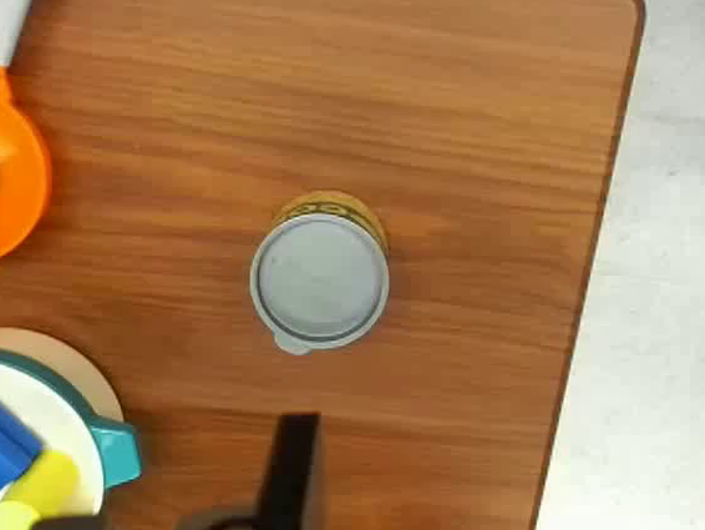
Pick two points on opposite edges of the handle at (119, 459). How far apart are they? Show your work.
True span ≈ 3.2 cm
Endpoints: (110, 420), (125, 481)
Apparent span = √((125 − 110)² + (481 − 420)²) = 63 px
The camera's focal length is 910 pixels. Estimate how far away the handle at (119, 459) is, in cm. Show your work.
Depth = focal length × true span ÷ apparent span = 910 × 3.2 ÷ 63 = 46.2 cm
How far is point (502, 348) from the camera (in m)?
0.503
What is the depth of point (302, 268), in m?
0.429
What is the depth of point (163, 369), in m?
0.506
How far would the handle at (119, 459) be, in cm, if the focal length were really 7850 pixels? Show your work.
Depth = focal length × true span ÷ apparent span = 7850 × 3.2 ÷ 63 = 398.7 cm
